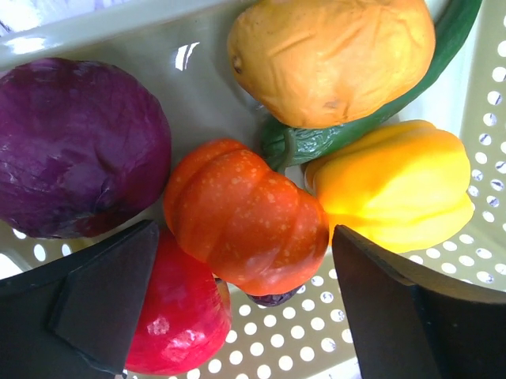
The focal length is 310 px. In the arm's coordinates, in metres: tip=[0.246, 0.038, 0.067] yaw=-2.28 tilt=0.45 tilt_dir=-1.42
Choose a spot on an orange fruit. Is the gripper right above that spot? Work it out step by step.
Orange fruit: at (332, 55)
Spot straight below the gripper: (241, 232)
Gap right in the picture ≈ 0.033 m
Gap up in the picture ≈ 0.078 m
Picture right, in the arm's axes = (cos(yaw), sin(yaw)) = (cos(-2.28), sin(-2.28)) = (-0.651, -0.759)
Picture up, in the arm's axes = (-sin(yaw), cos(yaw)) = (0.759, -0.651)
Move = gap right × picture right + gap up × picture up = 0.033 × (-0.651, -0.759) + 0.078 × (0.759, -0.651) = (0.038, -0.076) m
Target = tip + move = (0.246, 0.038) + (0.038, -0.076) = (0.284, -0.038) m
Length of the move = √(0.038² + (-0.076)²) = 0.085 m
Lined up (within 0.02 m)? 0.085 ≥ 0.02, so no
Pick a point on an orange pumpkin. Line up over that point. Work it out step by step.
Orange pumpkin: at (245, 225)
Spot straight below the gripper: (241, 232)
Gap right in the picture ≈ -0.004 m
Gap up in the picture ≈ 0.020 m
Picture right, in the arm's axes = (cos(yaw), sin(yaw)) = (cos(-2.28), sin(-2.28)) = (-0.651, -0.759)
Picture up, in the arm's axes = (-sin(yaw), cos(yaw)) = (0.759, -0.651)
Move = gap right × picture right + gap up × picture up = -0.004 × (-0.651, -0.759) + 0.020 × (0.759, -0.651) = (0.018, -0.010) m
Target = tip + move = (0.246, 0.038) + (0.018, -0.010) = (0.264, 0.028) m
Length of the move = √(0.018² + (-0.010)²) = 0.021 m
Already lined up (within 0.02 m)? 0.021 ≥ 0.02, so no
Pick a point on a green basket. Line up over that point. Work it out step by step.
Green basket: at (300, 347)
Spot straight below the gripper: (241, 232)
Gap right in the picture ≈ 0.036 m
Gap up in the picture ≈ -0.101 m
Picture right, in the arm's axes = (cos(yaw), sin(yaw)) = (cos(-2.28), sin(-2.28)) = (-0.651, -0.759)
Picture up, in the arm's axes = (-sin(yaw), cos(yaw)) = (0.759, -0.651)
Move = gap right × picture right + gap up × picture up = 0.036 × (-0.651, -0.759) + (-0.101) × (0.759, -0.651) = (-0.100, 0.038) m
Target = tip + move = (0.246, 0.038) + (-0.100, 0.038) = (0.146, 0.076) m
Length of the move = √((-0.100)² + 0.038²) = 0.107 m
Already lined up (within 0.02 m)? 0.107 ≥ 0.02, so no
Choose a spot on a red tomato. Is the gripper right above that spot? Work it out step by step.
Red tomato: at (178, 316)
Spot straight below the gripper: (241, 232)
Gap right in the picture ≈ -0.036 m
Gap up in the picture ≈ -0.028 m
Picture right, in the arm's axes = (cos(yaw), sin(yaw)) = (cos(-2.28), sin(-2.28)) = (-0.651, -0.759)
Picture up, in the arm's axes = (-sin(yaw), cos(yaw)) = (0.759, -0.651)
Move = gap right × picture right + gap up × picture up = -0.036 × (-0.651, -0.759) + (-0.028) × (0.759, -0.651) = (0.002, 0.046) m
Target = tip + move = (0.246, 0.038) + (0.002, 0.046) = (0.248, 0.084) m
Length of the move = √(0.002² + 0.046²) = 0.046 m
Lined up (within 0.02 m)? 0.046 ≥ 0.02, so no
